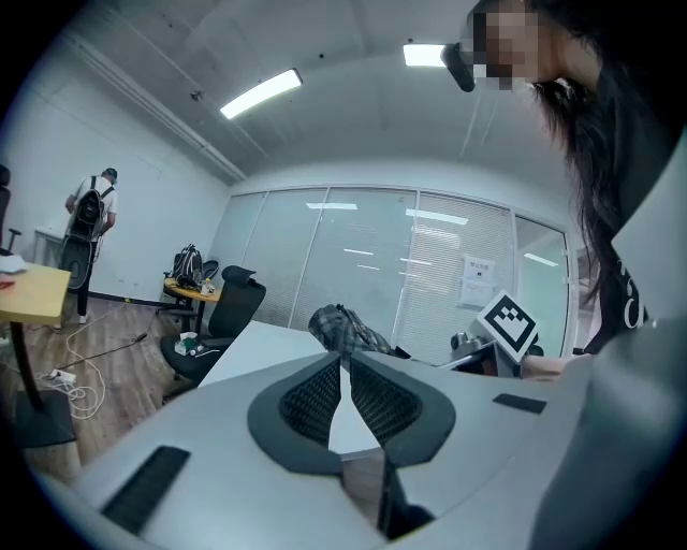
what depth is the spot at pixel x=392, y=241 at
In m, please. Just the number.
1.54
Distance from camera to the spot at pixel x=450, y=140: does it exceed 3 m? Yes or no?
No.
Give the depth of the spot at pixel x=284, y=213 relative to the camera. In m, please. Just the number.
2.02
